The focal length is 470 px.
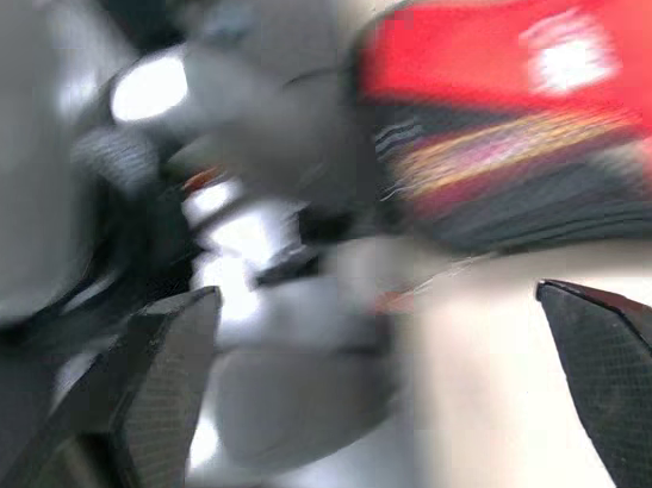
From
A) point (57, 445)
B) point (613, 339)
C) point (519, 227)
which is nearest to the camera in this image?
point (57, 445)

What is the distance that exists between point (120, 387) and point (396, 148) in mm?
173

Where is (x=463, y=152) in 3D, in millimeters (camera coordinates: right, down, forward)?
(60, -40, 205)

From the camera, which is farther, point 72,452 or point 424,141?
point 424,141

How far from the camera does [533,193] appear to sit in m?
0.195

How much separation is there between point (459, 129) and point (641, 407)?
15.7 centimetres

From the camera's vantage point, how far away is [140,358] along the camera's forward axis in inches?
2.74

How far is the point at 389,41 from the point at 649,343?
189 millimetres

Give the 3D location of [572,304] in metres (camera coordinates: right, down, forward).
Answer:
(0.049, 0.012, 0.092)

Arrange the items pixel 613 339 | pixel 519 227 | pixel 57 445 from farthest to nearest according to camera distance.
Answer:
pixel 519 227
pixel 613 339
pixel 57 445

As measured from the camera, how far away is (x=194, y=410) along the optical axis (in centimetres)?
8.5

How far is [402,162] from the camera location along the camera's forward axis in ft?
0.696

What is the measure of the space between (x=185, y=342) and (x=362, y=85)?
0.180 meters

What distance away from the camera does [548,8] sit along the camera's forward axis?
21.6 centimetres

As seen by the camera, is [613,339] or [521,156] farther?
[521,156]

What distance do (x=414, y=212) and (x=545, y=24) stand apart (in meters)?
0.108

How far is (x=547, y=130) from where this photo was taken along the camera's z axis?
0.662 ft

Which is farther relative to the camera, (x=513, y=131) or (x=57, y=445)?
(x=513, y=131)

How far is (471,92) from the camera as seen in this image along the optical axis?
0.690 ft

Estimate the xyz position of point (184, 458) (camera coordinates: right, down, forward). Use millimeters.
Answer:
(-24, 37, 79)

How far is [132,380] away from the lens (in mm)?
65

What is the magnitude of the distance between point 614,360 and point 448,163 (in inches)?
5.50

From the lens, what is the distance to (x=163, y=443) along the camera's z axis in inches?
2.77
